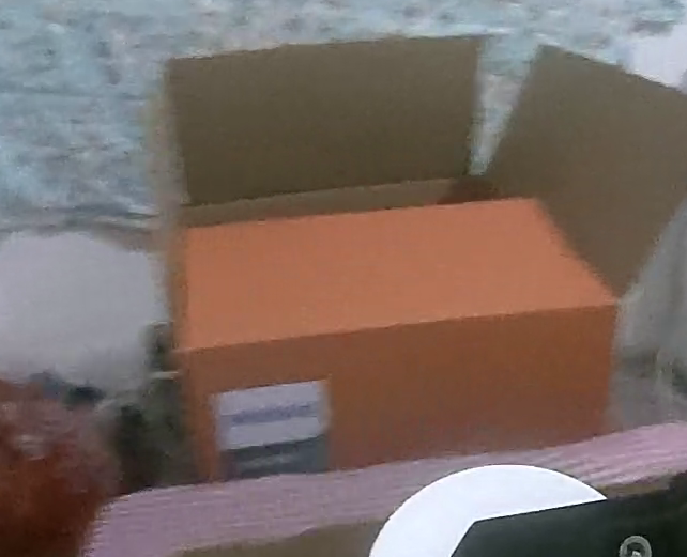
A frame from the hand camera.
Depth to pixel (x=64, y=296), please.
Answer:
55.8 inches
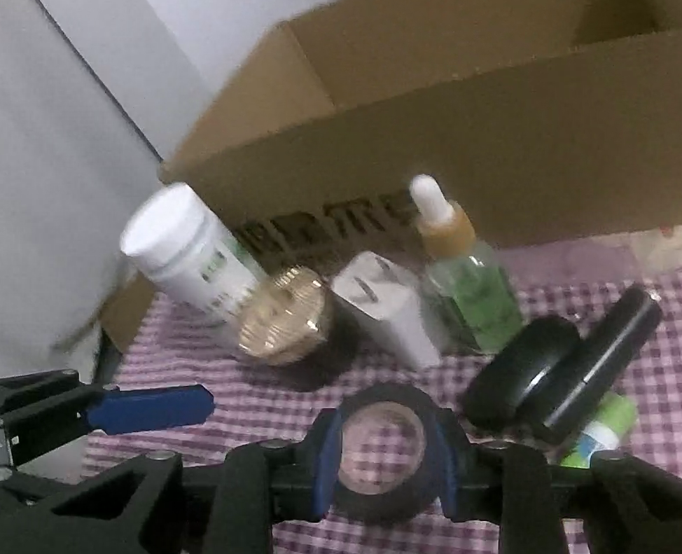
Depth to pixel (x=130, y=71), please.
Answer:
42.9 inches
